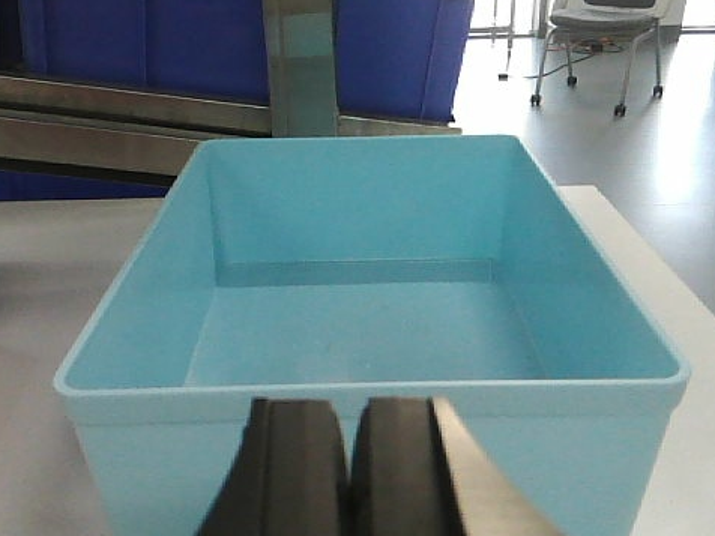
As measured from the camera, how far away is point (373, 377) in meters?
0.462

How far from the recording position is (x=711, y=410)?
433 mm

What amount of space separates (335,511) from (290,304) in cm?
45.7

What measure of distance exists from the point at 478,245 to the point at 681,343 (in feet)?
0.542

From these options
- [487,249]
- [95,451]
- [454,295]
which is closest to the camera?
[95,451]

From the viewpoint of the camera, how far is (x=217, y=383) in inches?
18.10

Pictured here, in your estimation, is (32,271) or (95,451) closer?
(95,451)

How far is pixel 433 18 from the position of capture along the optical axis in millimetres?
758

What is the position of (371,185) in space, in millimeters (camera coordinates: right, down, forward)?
(11, -64, 567)

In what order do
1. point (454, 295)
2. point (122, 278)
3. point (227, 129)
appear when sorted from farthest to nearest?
point (227, 129) → point (454, 295) → point (122, 278)

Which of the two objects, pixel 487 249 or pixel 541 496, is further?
pixel 487 249

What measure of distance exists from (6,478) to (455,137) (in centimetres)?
37.1

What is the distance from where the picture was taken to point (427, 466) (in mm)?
95

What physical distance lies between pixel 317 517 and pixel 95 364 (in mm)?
255

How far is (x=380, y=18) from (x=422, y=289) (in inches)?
13.28

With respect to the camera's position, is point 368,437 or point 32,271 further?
point 32,271

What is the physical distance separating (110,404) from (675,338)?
0.375 m

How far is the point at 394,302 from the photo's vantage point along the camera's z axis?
54.0 centimetres

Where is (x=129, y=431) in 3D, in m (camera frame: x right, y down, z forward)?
(-0.088, 0.064, 0.289)

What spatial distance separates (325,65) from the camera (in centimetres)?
70.0

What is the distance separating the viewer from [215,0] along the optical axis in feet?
2.418

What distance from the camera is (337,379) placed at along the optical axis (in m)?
0.462

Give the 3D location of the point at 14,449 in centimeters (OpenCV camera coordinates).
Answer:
(-18.8, 10.0, 41.0)
